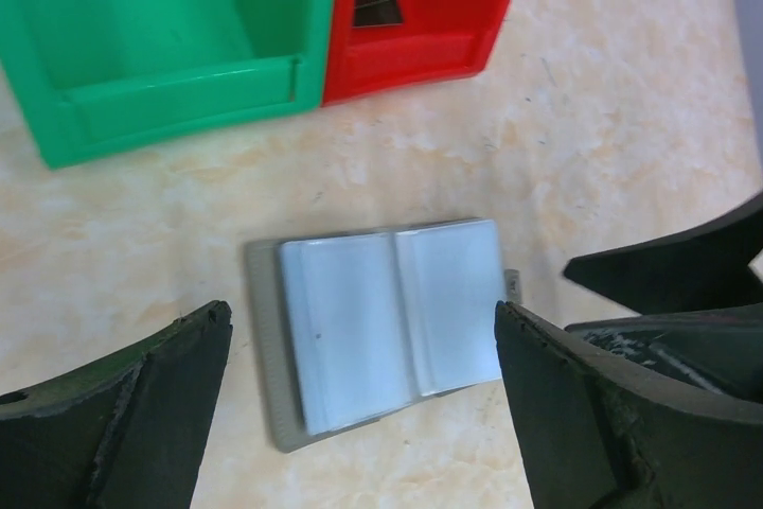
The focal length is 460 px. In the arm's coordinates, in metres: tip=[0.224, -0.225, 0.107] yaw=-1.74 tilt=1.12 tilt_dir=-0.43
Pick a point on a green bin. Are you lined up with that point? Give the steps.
Green bin: at (100, 48)
Going straight down, the gripper lands at: (271, 323)
Offset right in the image: about -0.089 m
Offset up in the image: about 0.121 m
Image right, in the arm's axes = (cos(yaw), sin(yaw)) = (cos(-1.74), sin(-1.74)) = (-0.168, -0.986)
Image up, in the arm's axes = (-sin(yaw), cos(yaw)) = (0.986, -0.168)
Move = offset right * image right + offset up * image up = -0.089 * (-0.168, -0.986) + 0.121 * (0.986, -0.168) = (0.134, 0.067) m
Goal = tip + move = (0.224, -0.225) + (0.134, 0.067) = (0.358, -0.158) m
Distance to move = sqrt(0.134^2 + 0.067^2) = 0.150 m
Lined up (within 0.02 m)? 0.150 >= 0.02, so no
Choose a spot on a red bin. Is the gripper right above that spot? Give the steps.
Red bin: at (424, 47)
Going straight down, the gripper lands at: (271, 323)
Offset right in the image: about 0.063 m
Offset up in the image: about 0.148 m
Image right, in the arm's axes = (cos(yaw), sin(yaw)) = (cos(-1.74), sin(-1.74)) = (-0.168, -0.986)
Image up, in the arm's axes = (-sin(yaw), cos(yaw)) = (0.986, -0.168)
Move = offset right * image right + offset up * image up = 0.063 * (-0.168, -0.986) + 0.148 * (0.986, -0.168) = (0.135, -0.087) m
Goal = tip + move = (0.224, -0.225) + (0.135, -0.087) = (0.359, -0.312) m
Distance to move = sqrt(0.135^2 + (-0.087)^2) = 0.161 m
Lined up (within 0.02 m)? 0.161 >= 0.02, so no
